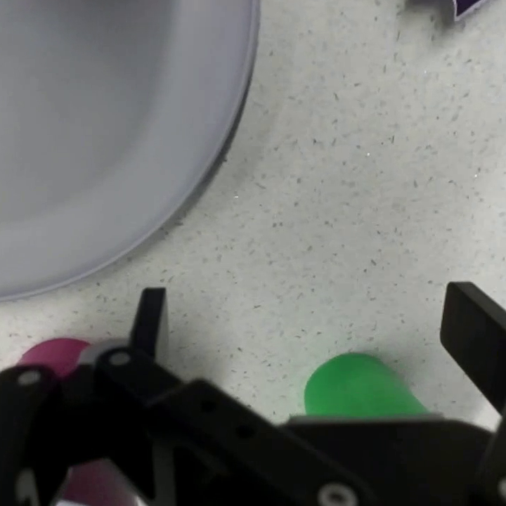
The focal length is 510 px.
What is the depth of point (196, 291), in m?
0.281
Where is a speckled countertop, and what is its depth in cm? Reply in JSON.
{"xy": [325, 231], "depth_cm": 27.6}
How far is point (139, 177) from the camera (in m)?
0.243
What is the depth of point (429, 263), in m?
0.294
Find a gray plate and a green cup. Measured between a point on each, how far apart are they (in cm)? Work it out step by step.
Gray plate: at (0, 176), depth ~ 23.7 cm
Green cup: at (355, 387), depth ~ 28.7 cm
Difference across the image ~ 21.0 cm
Depth difference = 28.7 - 23.7 = 5.0 cm
Distance = sqrt(difference across the image**2 + depth difference**2) = sqrt(21.0**2 + 5.0**2) = 21.6 cm
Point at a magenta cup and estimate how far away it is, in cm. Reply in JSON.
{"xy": [56, 354], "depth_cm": 26.6}
